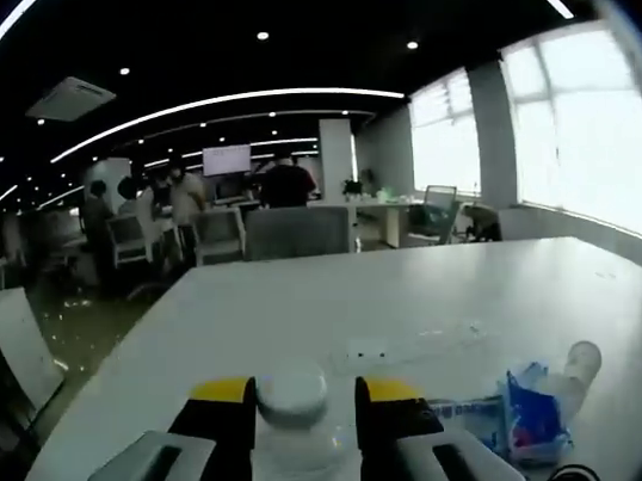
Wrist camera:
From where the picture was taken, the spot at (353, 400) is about 272 mm away.
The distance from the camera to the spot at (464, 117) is 2757 mm.
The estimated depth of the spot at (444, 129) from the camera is 3236 mm.
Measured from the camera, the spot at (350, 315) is 486 mm away.
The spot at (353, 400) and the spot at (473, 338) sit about 232 mm from each other.
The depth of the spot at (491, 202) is 2473 mm.
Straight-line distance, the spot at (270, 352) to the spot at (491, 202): 3012 mm.
